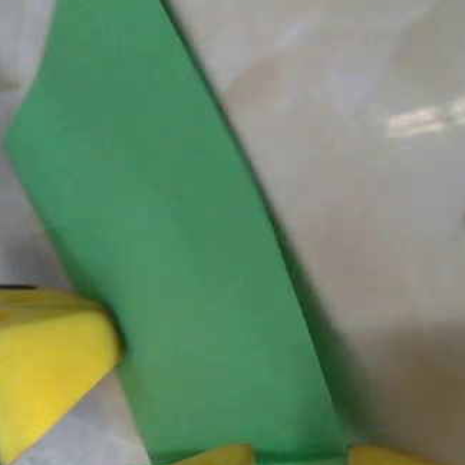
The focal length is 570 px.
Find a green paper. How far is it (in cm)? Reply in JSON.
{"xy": [135, 174], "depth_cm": 11.9}
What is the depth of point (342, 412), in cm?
9.7
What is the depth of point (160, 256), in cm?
12.3
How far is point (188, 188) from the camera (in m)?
0.106
